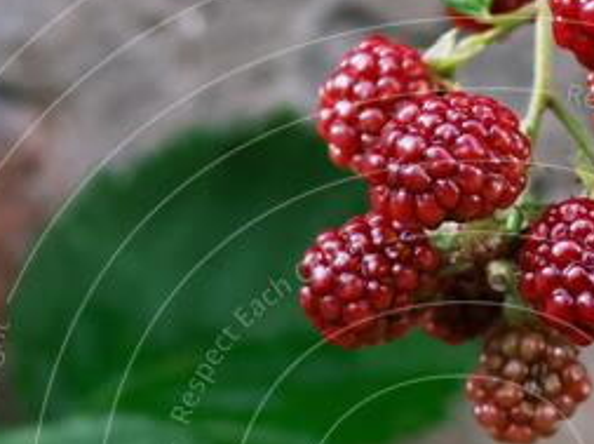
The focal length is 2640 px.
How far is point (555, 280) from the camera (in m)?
0.281
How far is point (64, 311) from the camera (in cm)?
41.9
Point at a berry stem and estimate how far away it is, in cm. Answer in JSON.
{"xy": [545, 10], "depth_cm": 29.2}
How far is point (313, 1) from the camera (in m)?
0.434
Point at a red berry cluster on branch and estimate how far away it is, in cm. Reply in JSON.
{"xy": [480, 153], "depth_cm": 27.8}
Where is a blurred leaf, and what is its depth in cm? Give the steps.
Position in the image: (214, 306)
Edge pixels: (45, 231), (444, 409)
Size in pixels = sqrt((444 - 45)^2 + (409 - 231)^2) = 437 px
Actual size ≈ 6.9 cm
Depth = focal length * actual size / size in pixels = 2640 * 6.9 / 437 = 41.7 cm
